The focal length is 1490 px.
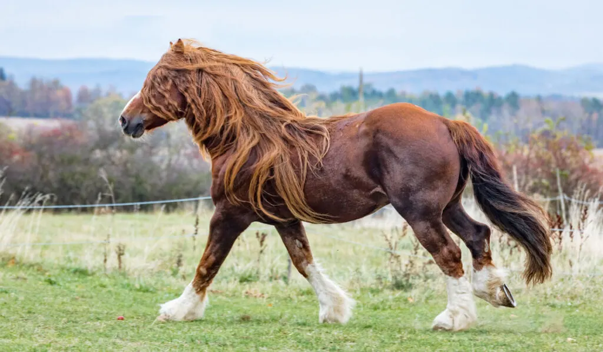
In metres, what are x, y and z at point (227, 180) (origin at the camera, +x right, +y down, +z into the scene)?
(-0.64, 0.04, 12.67)

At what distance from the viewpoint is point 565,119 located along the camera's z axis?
32.8 m

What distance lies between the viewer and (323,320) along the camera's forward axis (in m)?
13.5

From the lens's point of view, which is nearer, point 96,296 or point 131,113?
point 131,113

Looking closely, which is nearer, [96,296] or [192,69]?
[192,69]

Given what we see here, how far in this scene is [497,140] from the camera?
133ft

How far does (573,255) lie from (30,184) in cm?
2245

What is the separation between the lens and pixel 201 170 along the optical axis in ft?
150

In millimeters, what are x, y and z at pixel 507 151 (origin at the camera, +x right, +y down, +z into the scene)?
(5159, -605, 37250)

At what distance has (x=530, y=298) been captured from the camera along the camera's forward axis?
1697cm

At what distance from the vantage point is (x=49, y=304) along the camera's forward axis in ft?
47.1

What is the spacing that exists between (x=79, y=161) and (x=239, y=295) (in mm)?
23808

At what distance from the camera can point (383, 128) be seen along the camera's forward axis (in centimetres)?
1205

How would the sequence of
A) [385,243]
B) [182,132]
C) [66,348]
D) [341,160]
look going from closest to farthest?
[66,348] < [341,160] < [385,243] < [182,132]

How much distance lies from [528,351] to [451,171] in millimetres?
1992

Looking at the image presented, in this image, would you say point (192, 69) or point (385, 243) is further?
point (385, 243)

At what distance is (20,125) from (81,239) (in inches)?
852

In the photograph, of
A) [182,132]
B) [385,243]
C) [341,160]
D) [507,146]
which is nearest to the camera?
[341,160]

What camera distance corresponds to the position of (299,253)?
1363cm

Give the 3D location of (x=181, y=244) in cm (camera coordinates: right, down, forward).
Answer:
(-214, 123, 2658)

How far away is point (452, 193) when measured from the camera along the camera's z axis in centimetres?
1200

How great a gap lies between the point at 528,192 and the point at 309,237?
15.5ft

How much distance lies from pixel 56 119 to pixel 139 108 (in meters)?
38.8
